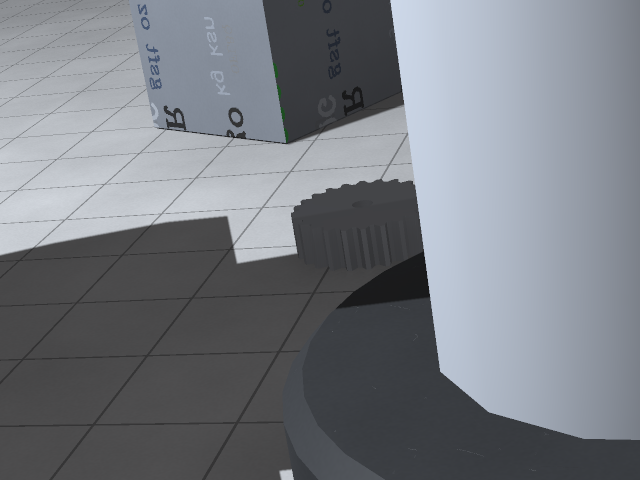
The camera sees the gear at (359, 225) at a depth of 36 centimeters.
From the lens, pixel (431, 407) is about 21 centimeters away.
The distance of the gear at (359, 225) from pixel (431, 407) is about 15 centimeters.
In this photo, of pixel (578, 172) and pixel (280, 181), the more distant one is pixel (280, 181).
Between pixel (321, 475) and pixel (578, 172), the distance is 6 centimeters.
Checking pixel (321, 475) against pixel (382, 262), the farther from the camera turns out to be pixel (382, 262).
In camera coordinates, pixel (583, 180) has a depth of 18 centimeters.
